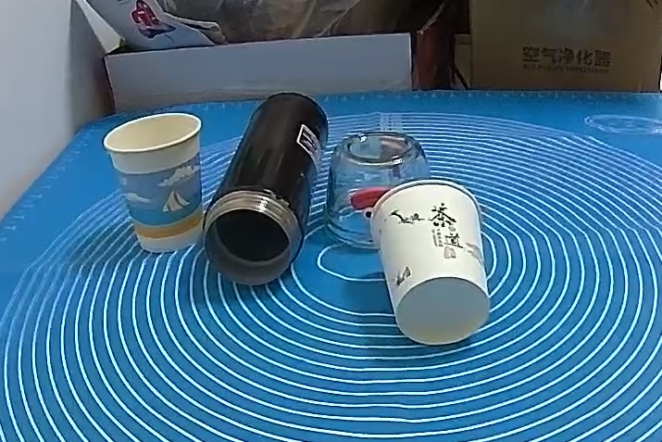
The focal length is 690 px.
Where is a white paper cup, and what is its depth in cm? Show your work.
Position in the image: (423, 227)
Edge pixels: (415, 182), (455, 342)
Size in the image = sqrt((455 - 415)**2 + (342 - 182)**2) = 165 px
True size ~ 10.0 cm
Depth = focal length * true size / size in the image = 690 * 10.0 / 165 = 41.8 cm
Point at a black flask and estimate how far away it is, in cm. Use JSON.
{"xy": [259, 206], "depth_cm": 42.1}
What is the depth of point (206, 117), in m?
0.739
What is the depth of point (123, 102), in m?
0.802
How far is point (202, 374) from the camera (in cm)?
38.5
